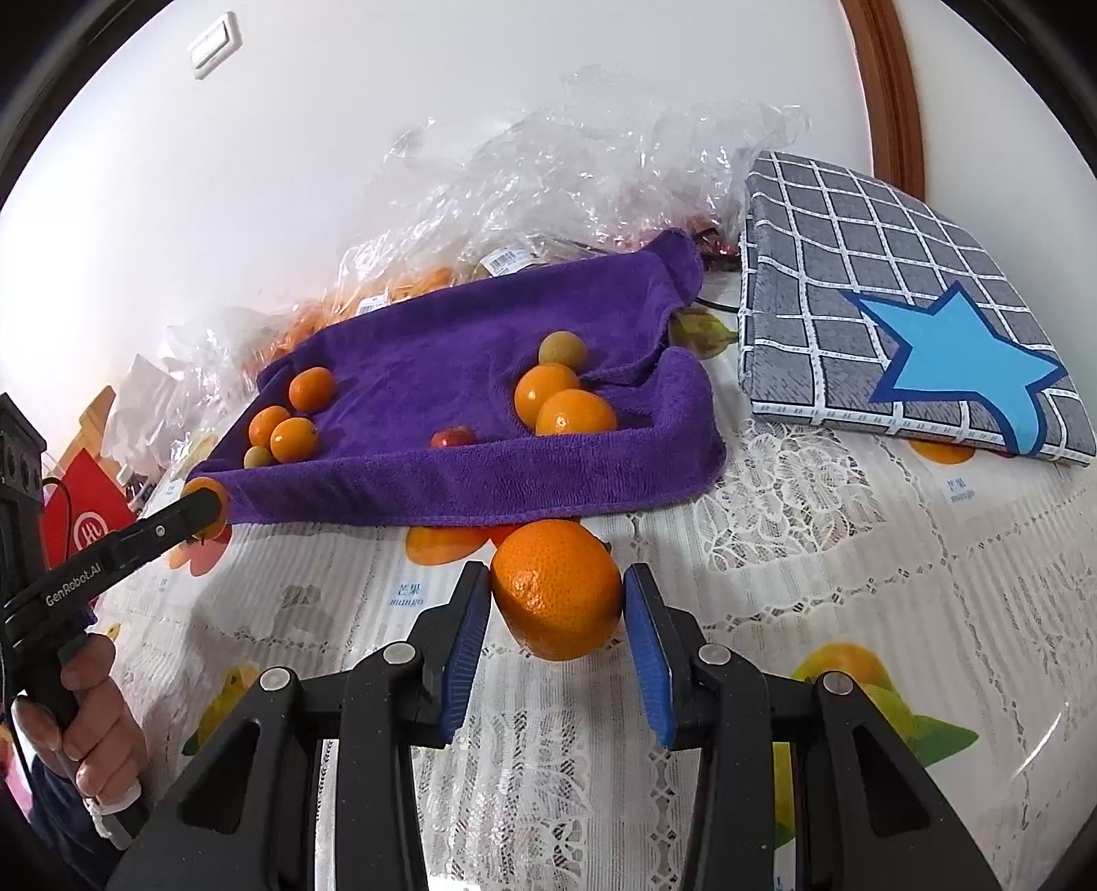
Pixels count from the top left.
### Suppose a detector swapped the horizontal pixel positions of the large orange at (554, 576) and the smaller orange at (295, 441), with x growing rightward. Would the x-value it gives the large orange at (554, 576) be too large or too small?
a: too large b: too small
b: too small

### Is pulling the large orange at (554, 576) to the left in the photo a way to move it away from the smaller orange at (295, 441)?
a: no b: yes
a: no

